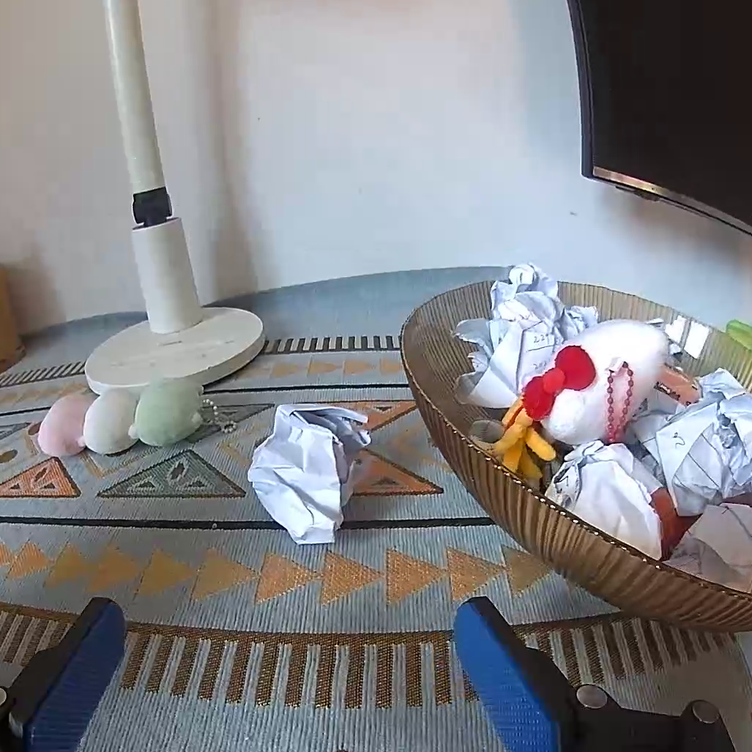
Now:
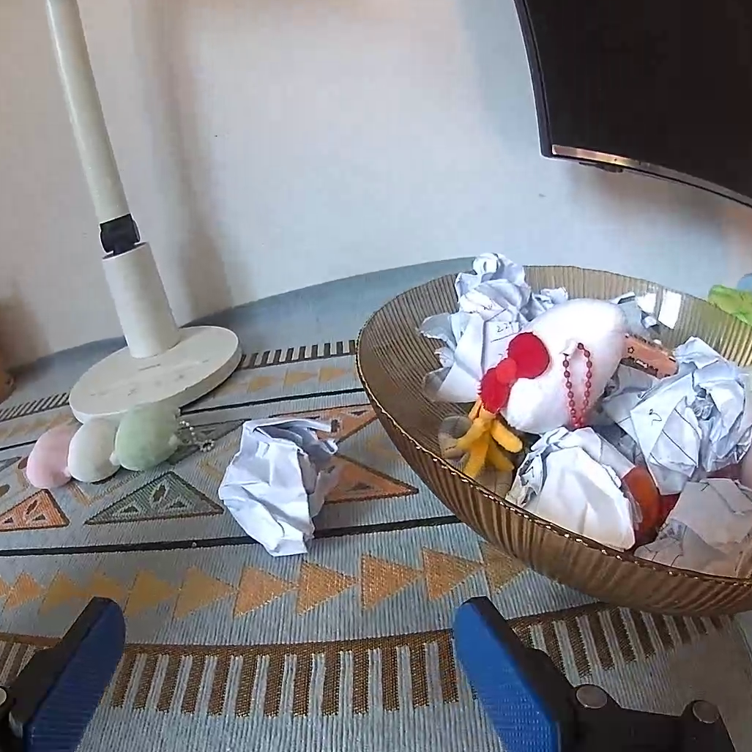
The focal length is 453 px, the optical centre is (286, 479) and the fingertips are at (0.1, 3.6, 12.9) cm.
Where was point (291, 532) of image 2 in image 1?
[321, 520]
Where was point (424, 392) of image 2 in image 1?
[455, 394]
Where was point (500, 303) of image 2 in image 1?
[537, 314]
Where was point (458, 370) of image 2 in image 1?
[492, 375]
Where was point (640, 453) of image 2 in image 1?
[661, 474]
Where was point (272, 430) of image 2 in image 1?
[308, 416]
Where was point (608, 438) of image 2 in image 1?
[636, 456]
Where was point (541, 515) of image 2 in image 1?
[586, 521]
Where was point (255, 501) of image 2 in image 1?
[286, 486]
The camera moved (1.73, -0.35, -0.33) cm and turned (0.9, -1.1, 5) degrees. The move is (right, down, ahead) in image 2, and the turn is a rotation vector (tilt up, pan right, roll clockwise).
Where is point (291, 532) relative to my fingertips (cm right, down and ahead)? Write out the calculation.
Match in image 1: (321, 520)
Lens distortion: small
With the camera's turn undone = (321, 520) rotated by (-0.9, 1.1, -5) degrees = (334, 524)
Disparity in x = 334 - 291 = 43 px
Pixels from centre = 334 - 286 = 48 px
Depth = (focal length · move right - pixels from centre · move ahead) / disparity = (453 · 1.73 - 48 · (-0.33)) / 43 = (783.69 - (-15.84)) / 43 = 799.53 / 43 = 18.6 cm
Right of the camera = (x - centre x) · depth / focal length = (291 - 286) · 18.6 / 453 = 0.2 cm
Down from the camera = (y - centre y) · depth / focal length = (532 - 479) · 18.6 / 453 = 2.2 cm
From the fingertips = (right, down, depth) - fingertips = (0.2, 2.2, 18.6) - (0.1, 3.6, 12.9) = (0.1, -1.4, 5.7) cm
Between the fingers? no
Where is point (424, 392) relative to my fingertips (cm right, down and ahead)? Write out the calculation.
Match in image 1: (455, 394)
Lens distortion: too large to triangulate
Depth ≈ 22.4 cm
Right of the camera ≈ 7.1 cm
Down from the camera ≈ -4.5 cm
From the fingertips = (right, down, depth) - fingertips = (7.1, -4.5, 22.4) - (0.1, 3.6, 12.9) = (7.0, -8.1, 9.5) cm
Between the fingers? no
